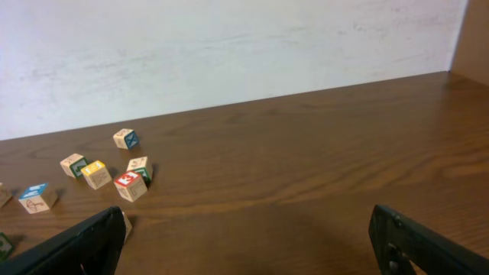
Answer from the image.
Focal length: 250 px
After a vertical flip of this frame, where would the blue-faced cube near column 126, row 140 appear: left or right?
left
If the wrist turned the camera away from the blue-faced cube near column 126, row 140, would it be turning left or right?
right
Sorting detections by x descending, would the animal block near column 140, row 165 come after or before an object sitting exactly at the image centre?
after
Where, left or right, would the animal block near column 140, row 165 be in a top-bottom flipped copy of the picture?
left
